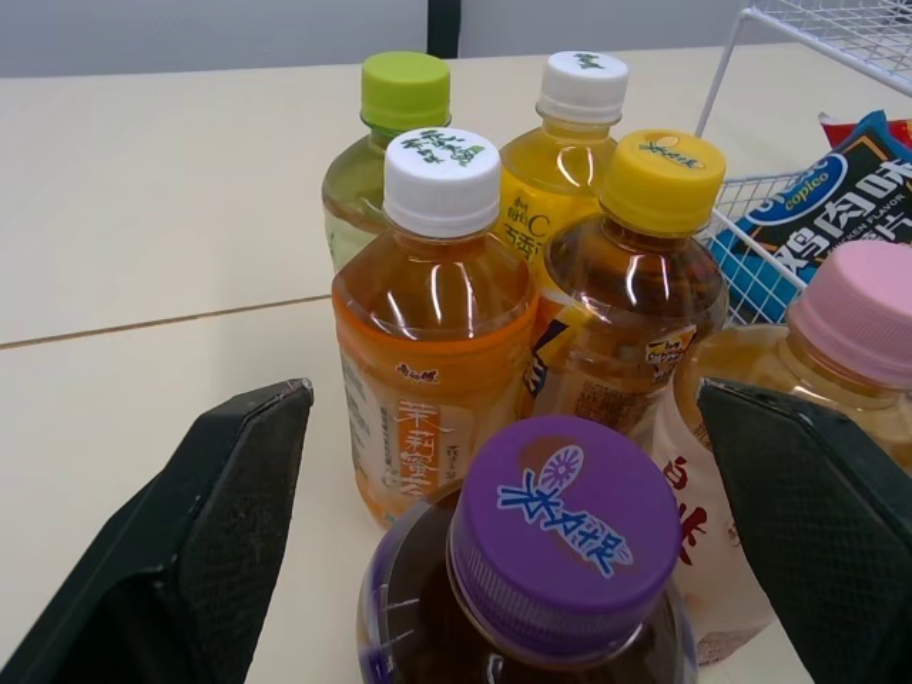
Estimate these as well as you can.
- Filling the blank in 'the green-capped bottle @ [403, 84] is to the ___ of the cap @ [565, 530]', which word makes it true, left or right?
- Left
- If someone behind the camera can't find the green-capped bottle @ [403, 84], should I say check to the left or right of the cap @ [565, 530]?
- Left
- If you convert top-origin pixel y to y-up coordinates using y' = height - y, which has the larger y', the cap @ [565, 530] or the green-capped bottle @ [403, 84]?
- The green-capped bottle
